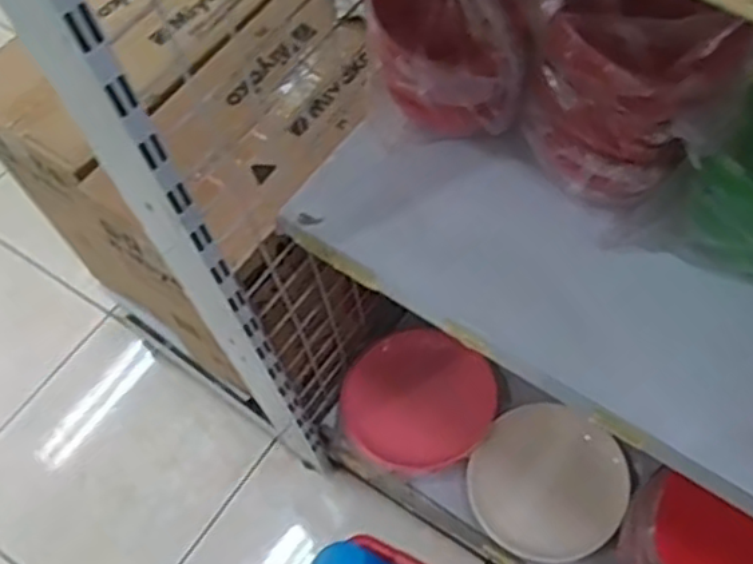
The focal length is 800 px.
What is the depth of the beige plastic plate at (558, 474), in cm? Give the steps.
Edge pixels: (465, 483), (631, 483)
Actual span ≈ 23.4 cm
Apparent span = 631 − 465 = 166 px
Depth = focal length × actual span ÷ apparent span = 800 × 23.4 ÷ 166 = 112.8 cm
